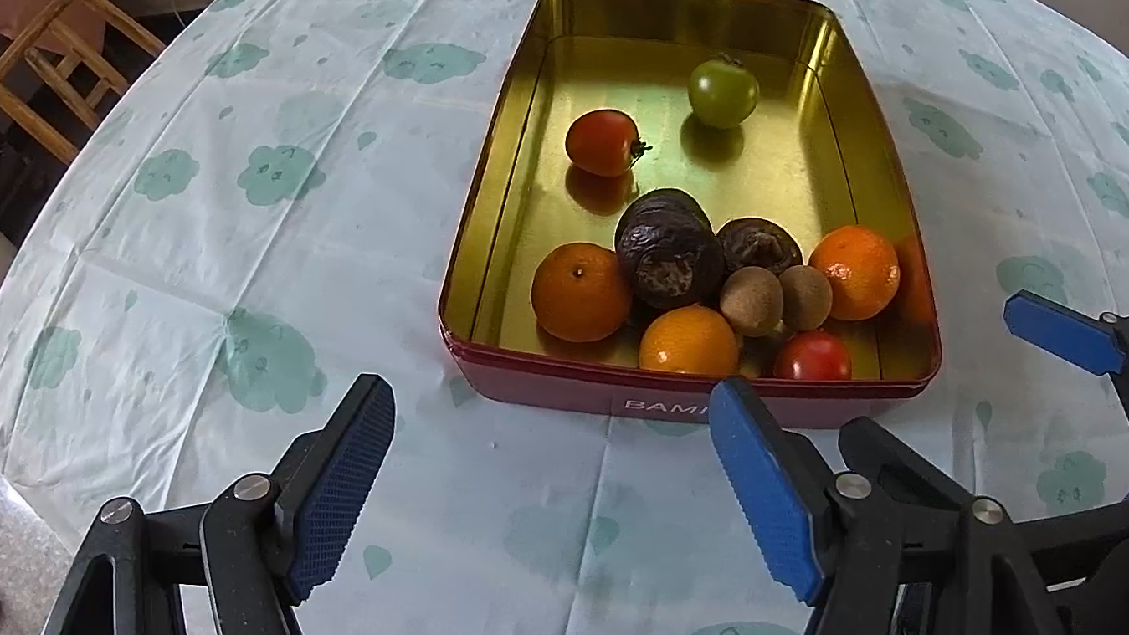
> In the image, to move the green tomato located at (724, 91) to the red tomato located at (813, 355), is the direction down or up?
down
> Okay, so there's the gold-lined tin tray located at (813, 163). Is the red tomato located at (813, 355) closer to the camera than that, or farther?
closer
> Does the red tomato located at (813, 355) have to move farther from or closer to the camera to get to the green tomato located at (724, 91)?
farther
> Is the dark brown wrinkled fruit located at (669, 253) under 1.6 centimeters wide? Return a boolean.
false
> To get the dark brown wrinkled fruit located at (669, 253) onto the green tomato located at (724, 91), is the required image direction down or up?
up
